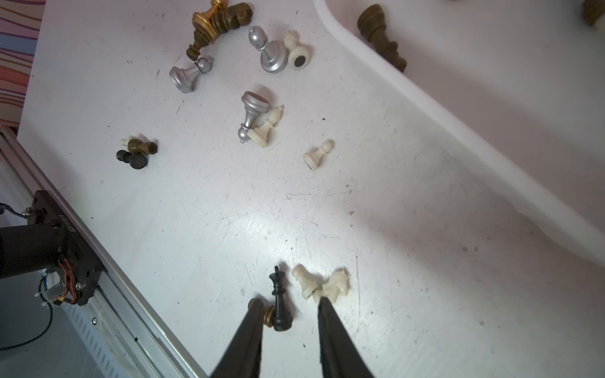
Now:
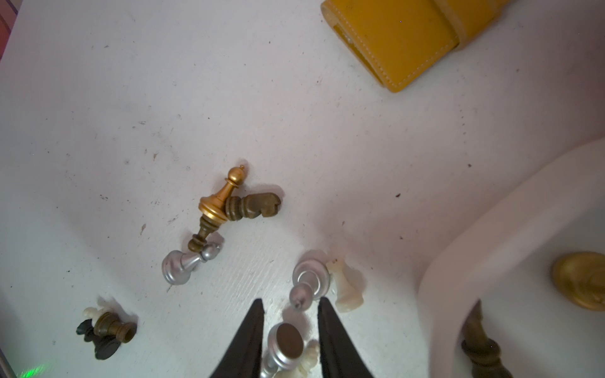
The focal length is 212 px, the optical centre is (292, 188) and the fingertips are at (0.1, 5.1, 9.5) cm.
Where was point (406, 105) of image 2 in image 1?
out of view
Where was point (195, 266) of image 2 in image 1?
[195, 79]
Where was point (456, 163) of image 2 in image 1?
out of view
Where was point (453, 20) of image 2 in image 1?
out of view
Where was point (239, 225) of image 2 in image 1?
[224, 43]
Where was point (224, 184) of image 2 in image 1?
[211, 6]
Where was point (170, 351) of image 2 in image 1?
[181, 155]
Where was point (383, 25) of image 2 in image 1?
out of view
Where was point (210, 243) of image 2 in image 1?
[203, 57]
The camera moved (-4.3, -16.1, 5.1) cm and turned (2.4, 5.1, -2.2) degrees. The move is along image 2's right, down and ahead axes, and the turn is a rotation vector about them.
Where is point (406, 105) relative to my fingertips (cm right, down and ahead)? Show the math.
Match in image 1: out of view, so can't triangulate
Depth by eye ≈ 13.6 cm
Right of the camera ≈ 7.4 cm
Down from the camera ≈ -5.0 cm
From the fingertips = (right, down, depth) − fingertips = (7.4, -5.0, 13.6) − (0.1, 5.1, 9.5) = (7.3, -10.1, 4.1) cm
Would the fingertips close on that exact spot? no
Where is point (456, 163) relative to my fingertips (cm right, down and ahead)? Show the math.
Match in image 1: out of view, so can't triangulate
Depth by eye ≈ 12.7 cm
Right of the camera = (x − centre x) × depth ÷ focal length = (456 − 292) × 12.7 ÷ 212 = 9.8 cm
Down from the camera = (y − centre y) × depth ÷ focal length = (163 − 188) × 12.7 ÷ 212 = -1.5 cm
From the fingertips = (right, down, depth) − fingertips = (9.8, -1.5, 12.7) − (0.1, 5.1, 9.5) = (9.7, -6.6, 3.2) cm
Would the fingertips close on that exact spot? no
